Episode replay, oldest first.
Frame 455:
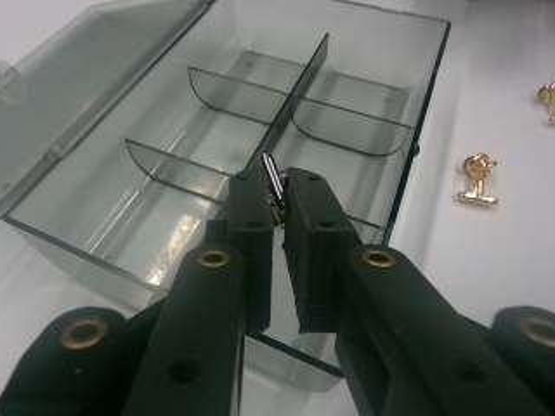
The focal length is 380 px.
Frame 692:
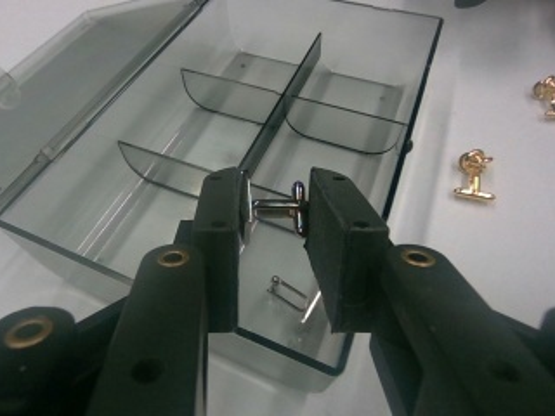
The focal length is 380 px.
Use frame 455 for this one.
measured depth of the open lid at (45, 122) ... 21cm
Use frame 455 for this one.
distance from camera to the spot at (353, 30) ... 21cm
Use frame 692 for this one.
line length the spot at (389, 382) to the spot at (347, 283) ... 2cm
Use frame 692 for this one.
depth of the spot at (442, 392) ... 5cm
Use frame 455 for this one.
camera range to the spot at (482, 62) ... 25cm
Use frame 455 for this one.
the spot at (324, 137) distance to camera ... 20cm
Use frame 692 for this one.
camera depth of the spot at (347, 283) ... 8cm
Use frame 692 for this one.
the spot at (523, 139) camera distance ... 21cm
